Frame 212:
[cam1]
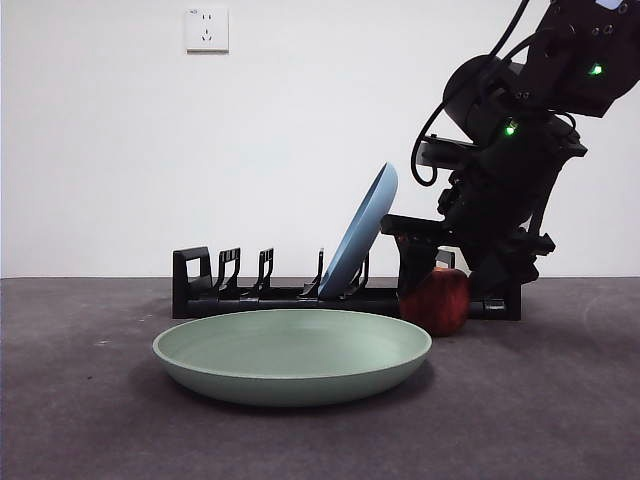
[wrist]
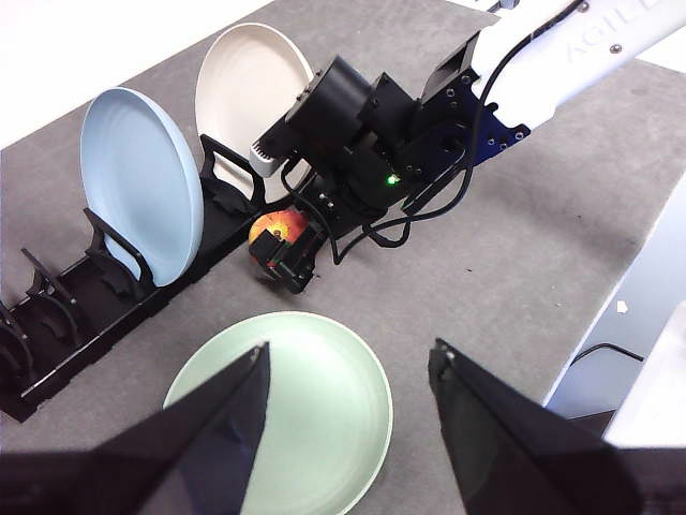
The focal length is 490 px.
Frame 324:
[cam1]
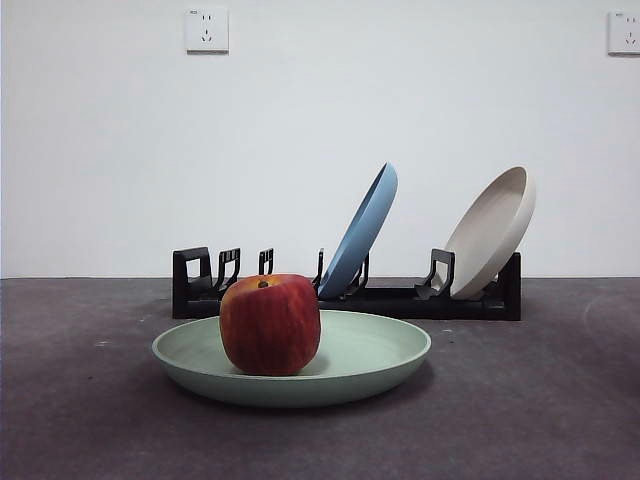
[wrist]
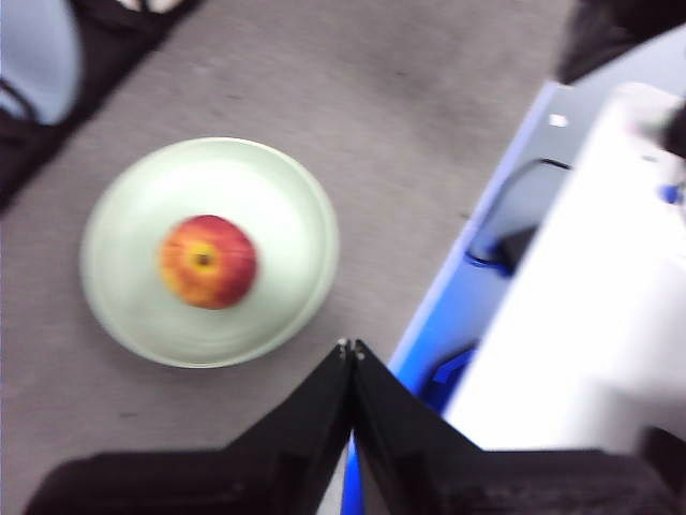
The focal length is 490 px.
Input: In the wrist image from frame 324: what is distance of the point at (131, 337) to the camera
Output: about 375 millimeters
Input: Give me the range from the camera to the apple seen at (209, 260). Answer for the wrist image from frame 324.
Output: about 350 millimeters
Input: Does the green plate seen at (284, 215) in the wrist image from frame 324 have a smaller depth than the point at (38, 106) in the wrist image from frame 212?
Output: yes
